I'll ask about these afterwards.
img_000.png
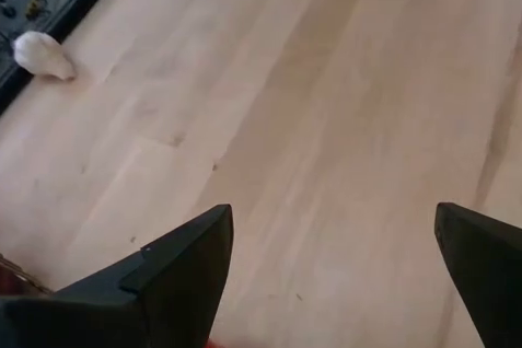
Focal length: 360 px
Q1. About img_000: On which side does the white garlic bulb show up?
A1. left

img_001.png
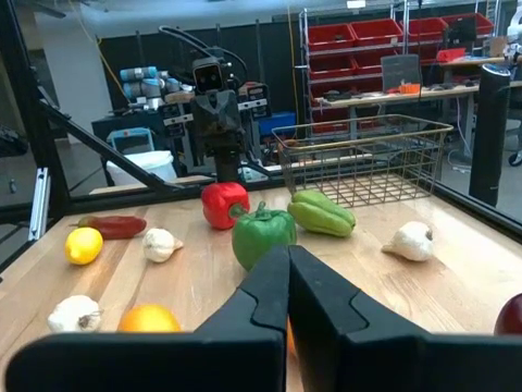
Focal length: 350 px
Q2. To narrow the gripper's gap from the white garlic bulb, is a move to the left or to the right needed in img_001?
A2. left

